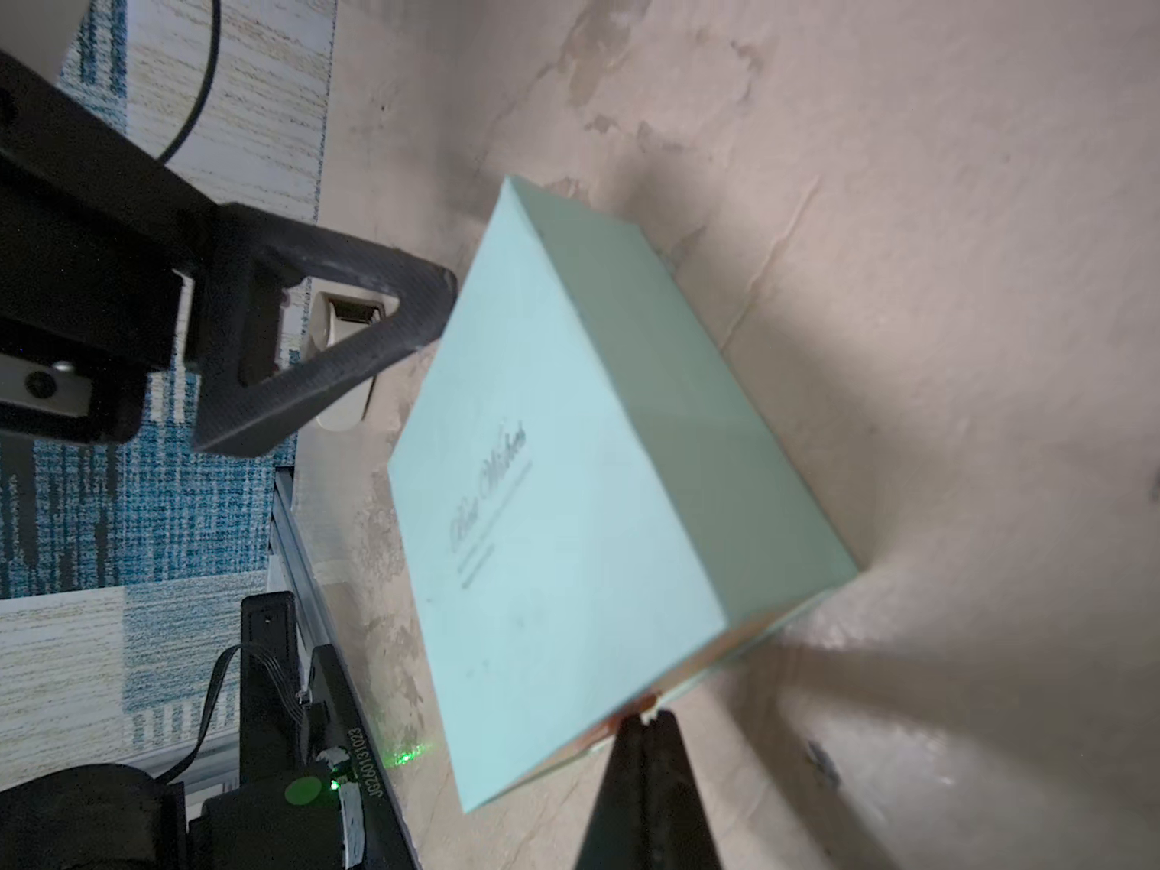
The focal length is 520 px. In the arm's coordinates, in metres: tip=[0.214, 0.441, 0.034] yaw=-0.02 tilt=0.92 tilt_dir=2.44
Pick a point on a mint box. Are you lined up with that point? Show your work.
Mint box: pixel (619, 537)
Where the gripper would land, going straight down: (714, 717)
Offset right in the picture ~ 0.011 m (measured parallel to the ground, though from here the point appears left of the landing spot)
Offset up in the picture ~ 0.038 m
Picture right, in the arm's axes = (cos(yaw), sin(yaw)) = (cos(-0.02), sin(-0.02)) = (1.000, -0.020)
Picture up, in the arm's axes = (-sin(yaw), cos(yaw)) = (0.020, 1.000)
Move = offset right * picture right + offset up * picture up = 0.011 * (1.000, -0.020) + 0.038 * (0.020, 1.000) = (0.012, 0.038) m
Target = tip + move = (0.214, 0.441) + (0.012, 0.038) = (0.226, 0.479) m
Distance to move = sqrt(0.012**2 + 0.038**2) = 0.040 m
Lined up (within 0.02 m)? 0.040 >= 0.02, so no
